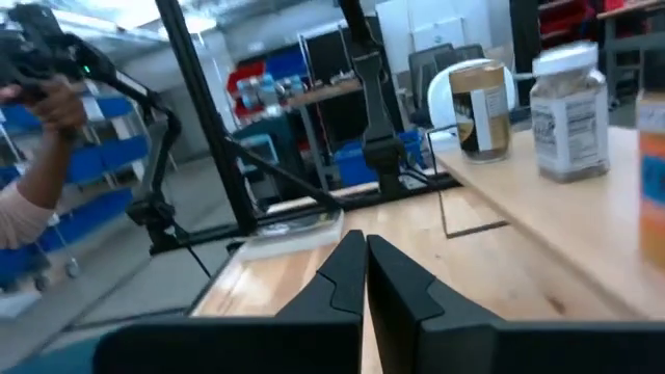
Sweeping right in the camera image, does the gripper travel toward or away from the white lid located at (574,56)?
A) away from B) toward
B
Is the tan-lidded jar located at (476,81)'s pixel x-coordinate greater than half the image width?
A) yes B) no
A
Which word, right or left, makes 'the white lid is not to the ___ of the gripper' false from the camera's view?
A) left B) right
B
